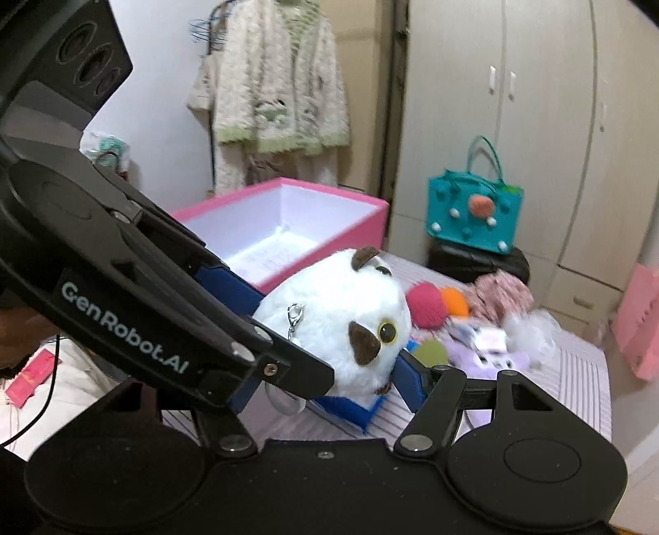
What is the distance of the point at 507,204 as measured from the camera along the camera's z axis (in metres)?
0.735

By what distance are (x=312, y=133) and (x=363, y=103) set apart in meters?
0.269

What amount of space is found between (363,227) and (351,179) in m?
0.995

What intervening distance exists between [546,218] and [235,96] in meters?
1.092

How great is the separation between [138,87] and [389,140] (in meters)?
1.143

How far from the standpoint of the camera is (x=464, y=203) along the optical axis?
2.644ft

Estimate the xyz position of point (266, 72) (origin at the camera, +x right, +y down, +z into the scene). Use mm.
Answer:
(-200, -708, 830)

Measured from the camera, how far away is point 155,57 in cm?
94.0

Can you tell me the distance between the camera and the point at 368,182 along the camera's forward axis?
1.260 metres

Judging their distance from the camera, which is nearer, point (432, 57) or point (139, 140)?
point (432, 57)

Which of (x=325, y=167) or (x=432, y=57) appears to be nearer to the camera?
(x=432, y=57)

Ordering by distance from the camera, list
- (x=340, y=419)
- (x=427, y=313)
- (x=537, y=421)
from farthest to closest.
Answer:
(x=427, y=313), (x=340, y=419), (x=537, y=421)

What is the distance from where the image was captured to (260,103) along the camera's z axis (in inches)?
34.45

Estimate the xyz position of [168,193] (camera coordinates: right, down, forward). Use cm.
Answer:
(-79.4, -45.8, 134.6)

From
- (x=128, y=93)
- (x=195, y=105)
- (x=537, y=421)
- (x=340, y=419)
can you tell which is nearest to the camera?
(x=537, y=421)

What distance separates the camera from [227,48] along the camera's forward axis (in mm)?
742

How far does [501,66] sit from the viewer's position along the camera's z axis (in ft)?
2.215

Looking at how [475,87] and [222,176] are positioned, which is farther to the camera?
[222,176]

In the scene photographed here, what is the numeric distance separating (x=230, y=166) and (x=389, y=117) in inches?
27.37

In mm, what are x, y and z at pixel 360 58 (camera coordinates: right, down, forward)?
(139, -915, 989)

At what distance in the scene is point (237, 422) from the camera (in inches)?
2.72

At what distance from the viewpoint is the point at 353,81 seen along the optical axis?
1061 millimetres

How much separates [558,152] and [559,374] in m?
0.817
